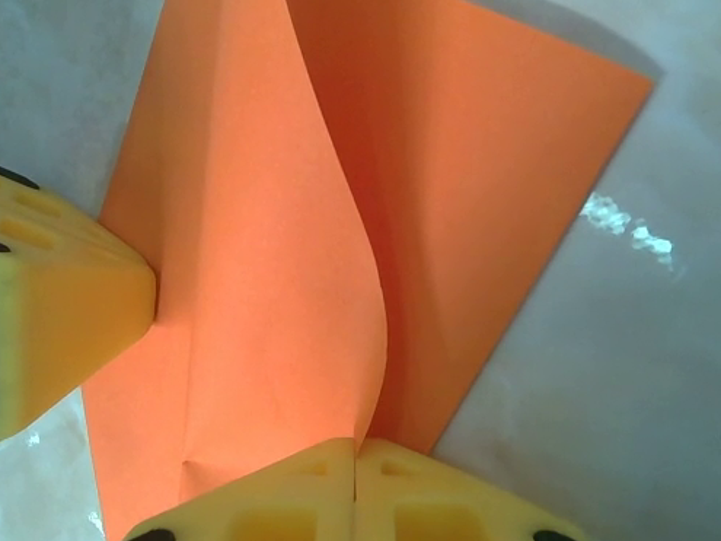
please estimate depth for point (676, 212)
Report lengths in cm. 7.2
So how far is point (667, 467) from point (434, 384) in cm? 3.4
How much distance lies between point (676, 212) and point (96, 404), point to point in cm? 13.3
How far does the camera sit from point (667, 467) in cm? 7.6
Please report the distance between the lens and point (434, 384). Report lengths in cm. 9.1
